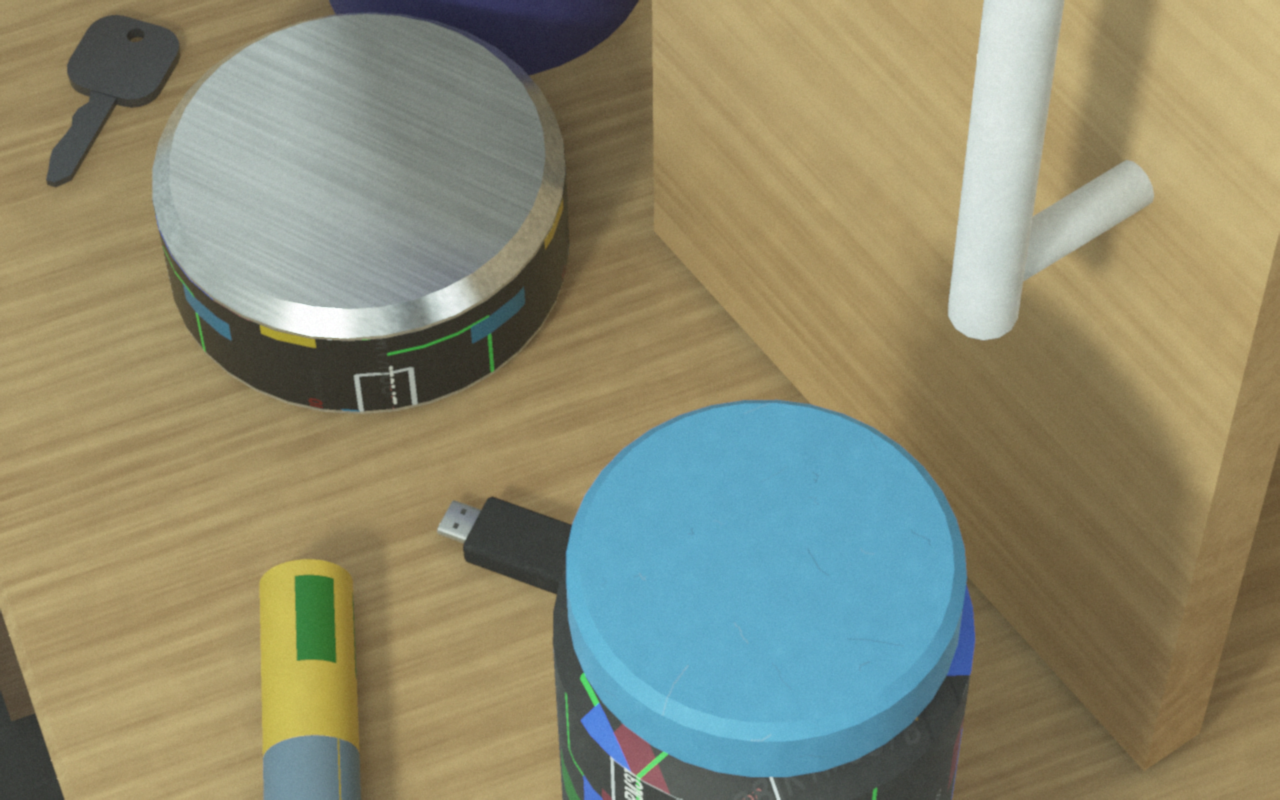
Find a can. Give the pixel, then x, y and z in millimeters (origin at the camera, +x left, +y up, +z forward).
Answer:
[363,211], at (56, 38, 663)

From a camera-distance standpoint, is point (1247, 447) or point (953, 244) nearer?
point (1247, 447)

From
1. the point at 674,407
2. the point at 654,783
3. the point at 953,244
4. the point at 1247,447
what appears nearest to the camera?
the point at 654,783

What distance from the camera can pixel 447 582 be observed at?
25.75 inches

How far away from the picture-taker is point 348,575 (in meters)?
0.641

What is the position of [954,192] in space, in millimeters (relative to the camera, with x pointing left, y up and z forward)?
(-55, 36, 569)

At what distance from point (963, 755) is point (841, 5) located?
6.00 inches

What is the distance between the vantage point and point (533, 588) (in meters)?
0.653

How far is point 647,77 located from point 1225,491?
0.222 meters

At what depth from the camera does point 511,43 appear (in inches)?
28.25

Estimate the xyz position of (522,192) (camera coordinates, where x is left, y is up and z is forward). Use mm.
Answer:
(24, 42, 665)

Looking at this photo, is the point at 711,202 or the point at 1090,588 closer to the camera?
the point at 1090,588

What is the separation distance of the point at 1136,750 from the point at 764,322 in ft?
0.388

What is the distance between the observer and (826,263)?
63.1cm

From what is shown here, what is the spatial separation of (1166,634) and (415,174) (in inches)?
7.25

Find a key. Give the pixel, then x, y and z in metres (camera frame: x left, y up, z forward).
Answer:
[111,82], at (0.117, 0.070, 0.724)

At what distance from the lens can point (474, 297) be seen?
2.146ft

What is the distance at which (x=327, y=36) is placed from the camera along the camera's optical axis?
0.689 m

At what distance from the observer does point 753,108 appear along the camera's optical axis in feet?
2.045
